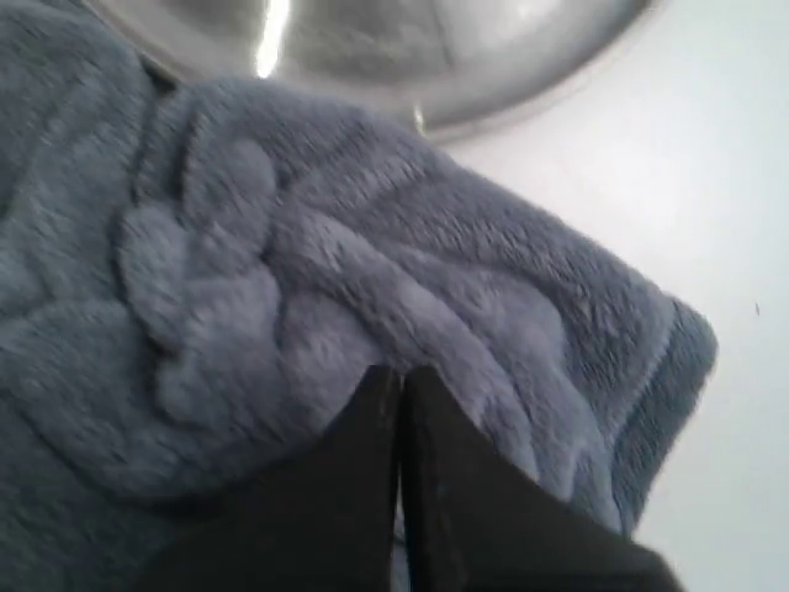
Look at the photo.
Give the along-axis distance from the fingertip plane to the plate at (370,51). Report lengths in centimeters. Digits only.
13.0
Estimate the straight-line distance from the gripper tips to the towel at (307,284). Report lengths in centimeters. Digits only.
6.4
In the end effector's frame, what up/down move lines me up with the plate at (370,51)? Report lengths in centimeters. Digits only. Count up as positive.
7.1
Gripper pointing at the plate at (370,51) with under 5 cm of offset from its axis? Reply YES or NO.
NO.
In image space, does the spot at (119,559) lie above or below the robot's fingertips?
Below.
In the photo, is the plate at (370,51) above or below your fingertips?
Above.
